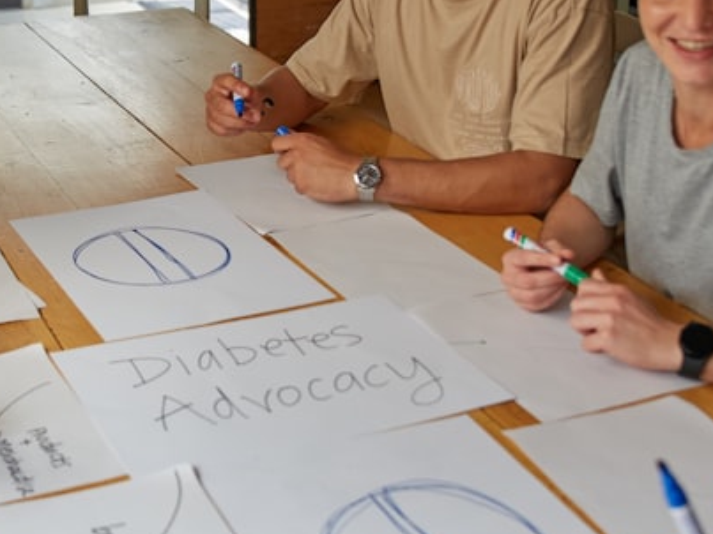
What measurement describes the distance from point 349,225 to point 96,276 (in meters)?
0.36

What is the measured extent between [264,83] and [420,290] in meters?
0.74

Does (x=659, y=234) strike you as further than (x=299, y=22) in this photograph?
No

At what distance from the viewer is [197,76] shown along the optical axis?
8.01ft

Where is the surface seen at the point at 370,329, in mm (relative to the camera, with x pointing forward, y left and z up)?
(1401, -14, -69)

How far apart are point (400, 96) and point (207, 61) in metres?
0.51

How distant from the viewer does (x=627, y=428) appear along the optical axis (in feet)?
4.01

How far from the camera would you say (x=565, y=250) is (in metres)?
1.52

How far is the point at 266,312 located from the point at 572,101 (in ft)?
2.30

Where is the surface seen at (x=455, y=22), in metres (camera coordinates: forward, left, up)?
(2.10, -0.16, 0.40)

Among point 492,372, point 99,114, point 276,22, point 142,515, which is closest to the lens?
point 142,515

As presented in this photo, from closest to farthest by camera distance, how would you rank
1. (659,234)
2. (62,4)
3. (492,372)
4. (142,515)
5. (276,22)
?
(142,515) → (492,372) → (659,234) → (276,22) → (62,4)

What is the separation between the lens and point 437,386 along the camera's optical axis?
1282 mm

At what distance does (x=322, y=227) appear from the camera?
5.60 ft

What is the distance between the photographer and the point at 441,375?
1.30m

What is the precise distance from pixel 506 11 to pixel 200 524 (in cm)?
122

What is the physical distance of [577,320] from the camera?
1369 millimetres

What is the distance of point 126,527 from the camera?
1037mm

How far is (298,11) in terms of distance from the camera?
16.4 feet

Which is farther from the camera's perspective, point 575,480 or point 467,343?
point 467,343

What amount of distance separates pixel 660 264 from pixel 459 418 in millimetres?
512

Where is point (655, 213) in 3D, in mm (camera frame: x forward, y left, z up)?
(1611, -363, 66)

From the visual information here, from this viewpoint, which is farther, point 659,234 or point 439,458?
point 659,234
